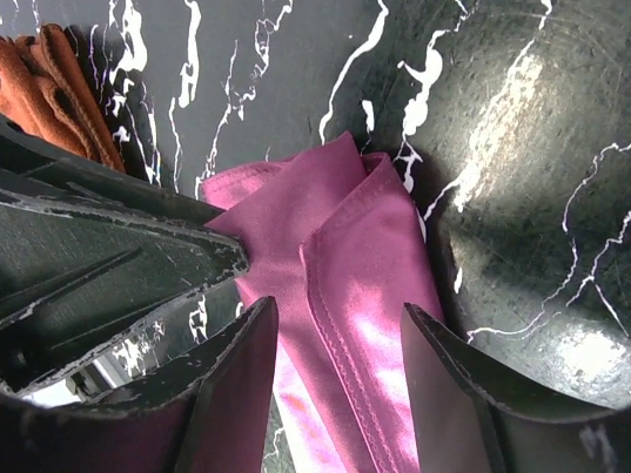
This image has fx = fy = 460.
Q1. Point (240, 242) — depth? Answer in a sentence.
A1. I'd say 6.5 inches.

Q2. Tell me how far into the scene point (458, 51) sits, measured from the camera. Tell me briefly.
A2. Roughly 5.6 inches.

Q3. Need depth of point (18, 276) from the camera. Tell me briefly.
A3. 5.5 inches or so.

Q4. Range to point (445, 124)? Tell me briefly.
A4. 6.0 inches, roughly.

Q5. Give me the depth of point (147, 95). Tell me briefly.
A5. 10.6 inches.

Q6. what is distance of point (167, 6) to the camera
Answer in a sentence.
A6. I'd say 9.2 inches.

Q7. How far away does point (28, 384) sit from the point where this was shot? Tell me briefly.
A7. Somewhere near 5.5 inches.

